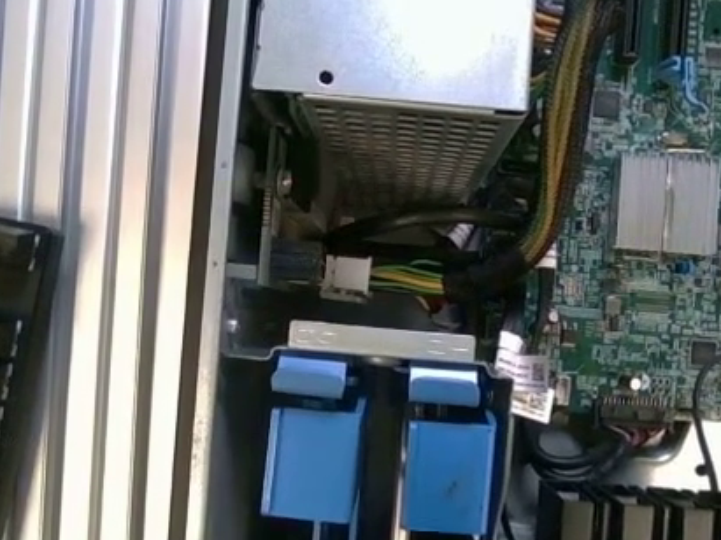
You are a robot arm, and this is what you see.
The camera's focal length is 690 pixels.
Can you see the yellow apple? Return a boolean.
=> False
distance camera pixel <707, 63>
=> 0.297 m or so.
Do you see a drive cage anywhere? Return a boolean.
=> True
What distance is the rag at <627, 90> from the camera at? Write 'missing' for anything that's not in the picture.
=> missing
From the camera, how far is pixel <411, 393>?
=> Estimated at 0.158 m.
